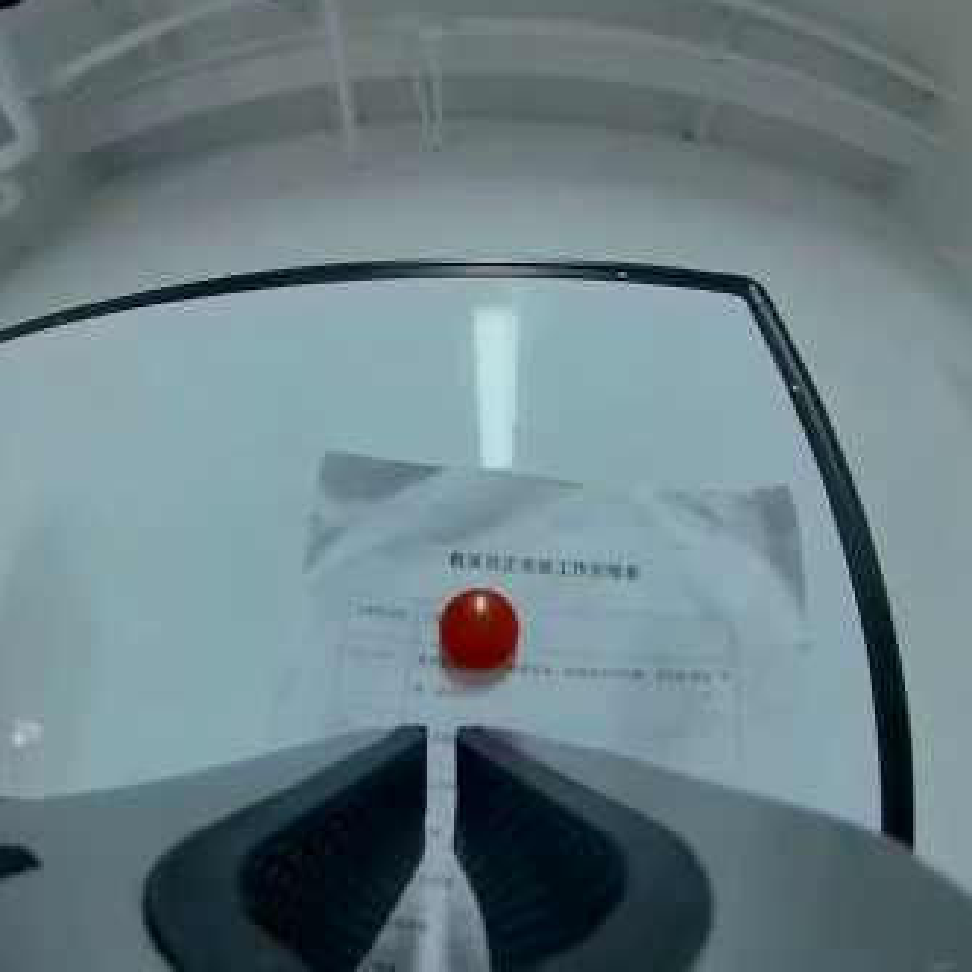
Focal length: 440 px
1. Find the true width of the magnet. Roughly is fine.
1 in
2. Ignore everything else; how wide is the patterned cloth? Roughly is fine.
No patterned cloth in view, so I can't say.
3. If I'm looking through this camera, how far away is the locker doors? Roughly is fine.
I can't tell, because I don't see any locker doors.
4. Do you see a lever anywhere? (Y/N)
N
